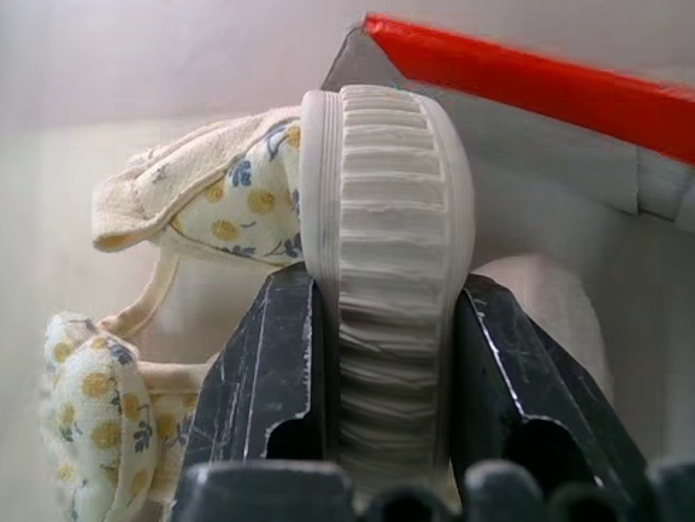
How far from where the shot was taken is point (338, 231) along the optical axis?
0.079m

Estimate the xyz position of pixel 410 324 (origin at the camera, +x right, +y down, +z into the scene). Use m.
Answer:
(0.009, 0.009, 0.077)

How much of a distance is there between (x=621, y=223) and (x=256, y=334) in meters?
0.117

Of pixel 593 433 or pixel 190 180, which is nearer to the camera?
pixel 593 433

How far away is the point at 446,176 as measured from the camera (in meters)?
0.081

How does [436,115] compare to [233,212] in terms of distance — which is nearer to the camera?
[436,115]

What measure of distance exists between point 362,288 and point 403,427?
2.0 cm

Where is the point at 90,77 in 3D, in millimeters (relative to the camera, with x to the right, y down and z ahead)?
(-133, -95, 286)

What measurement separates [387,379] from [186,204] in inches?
3.07

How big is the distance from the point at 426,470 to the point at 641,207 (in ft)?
0.331

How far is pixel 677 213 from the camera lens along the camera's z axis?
138 mm

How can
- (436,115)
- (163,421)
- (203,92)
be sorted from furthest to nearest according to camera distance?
(203,92), (163,421), (436,115)

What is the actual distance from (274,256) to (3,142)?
25.2 centimetres

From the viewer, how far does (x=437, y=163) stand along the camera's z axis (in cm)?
8.2

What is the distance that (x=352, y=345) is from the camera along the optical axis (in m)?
0.077

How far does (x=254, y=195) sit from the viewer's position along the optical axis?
119 mm

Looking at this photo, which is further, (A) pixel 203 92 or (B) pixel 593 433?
(A) pixel 203 92

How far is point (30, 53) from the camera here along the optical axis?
31.0 centimetres

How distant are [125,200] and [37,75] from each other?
214mm

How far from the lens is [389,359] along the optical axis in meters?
0.077

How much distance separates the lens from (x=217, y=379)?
0.065 meters

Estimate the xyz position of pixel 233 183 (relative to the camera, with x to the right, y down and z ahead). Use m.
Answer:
(-0.025, -0.017, 0.123)

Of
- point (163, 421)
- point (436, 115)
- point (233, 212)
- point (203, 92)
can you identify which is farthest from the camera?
point (203, 92)
